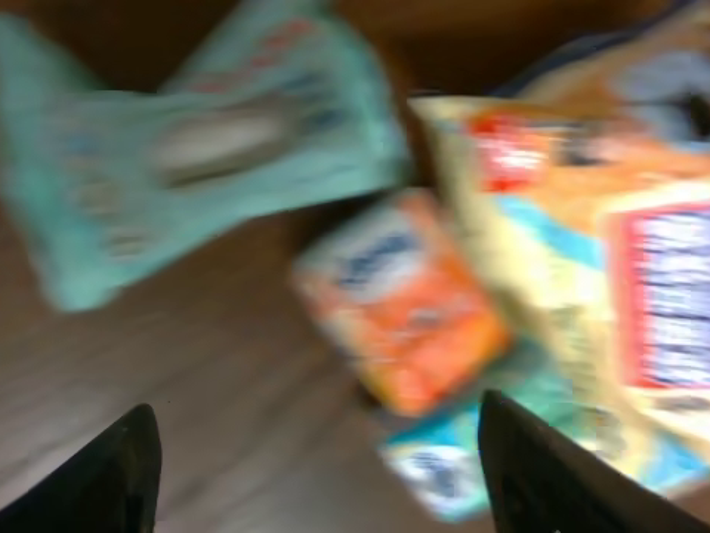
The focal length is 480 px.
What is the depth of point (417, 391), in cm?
18.6
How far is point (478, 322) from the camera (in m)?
0.183
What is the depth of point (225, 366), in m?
0.190
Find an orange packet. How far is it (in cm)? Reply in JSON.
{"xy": [398, 304], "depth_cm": 17.8}
